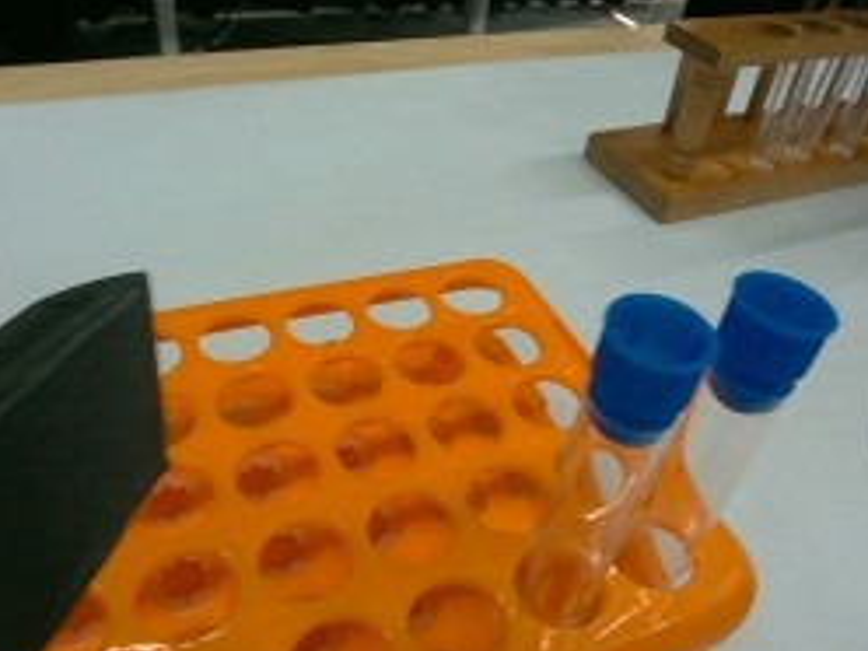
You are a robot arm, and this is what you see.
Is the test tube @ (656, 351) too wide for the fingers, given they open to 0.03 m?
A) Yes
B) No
B
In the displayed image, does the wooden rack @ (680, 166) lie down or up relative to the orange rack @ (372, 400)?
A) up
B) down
A
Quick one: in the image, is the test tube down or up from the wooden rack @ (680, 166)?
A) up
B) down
B
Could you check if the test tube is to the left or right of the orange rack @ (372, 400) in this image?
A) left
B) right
B
